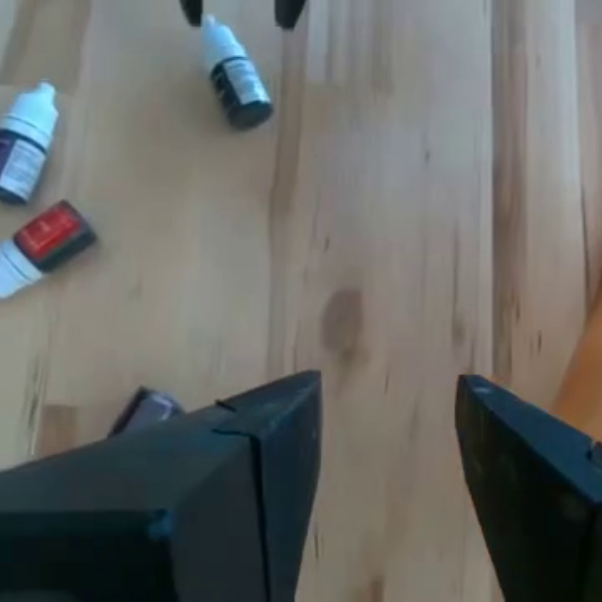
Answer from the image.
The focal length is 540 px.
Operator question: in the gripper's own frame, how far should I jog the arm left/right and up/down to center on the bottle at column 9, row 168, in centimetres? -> The sideways and vertical offset from the gripper's axis to the bottle at column 9, row 168 is 13.3 cm left and 3.3 cm up.
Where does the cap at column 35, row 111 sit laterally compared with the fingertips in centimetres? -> The TCP must translate sideways to align with the cap at column 35, row 111, by 12.8 cm left.
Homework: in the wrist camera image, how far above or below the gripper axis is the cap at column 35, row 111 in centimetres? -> To line the gripper up with the cap at column 35, row 111 in its own frame, it must move 5.2 cm up.
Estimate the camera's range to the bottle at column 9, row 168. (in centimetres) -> Along the camera's viewing axis, the bottle at column 9, row 168 is 19.4 cm out.
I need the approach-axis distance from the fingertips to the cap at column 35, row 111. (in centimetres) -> Moving straight along its axis, the tool tip reaches the level of the cap at column 35, row 111 after 11.8 cm.
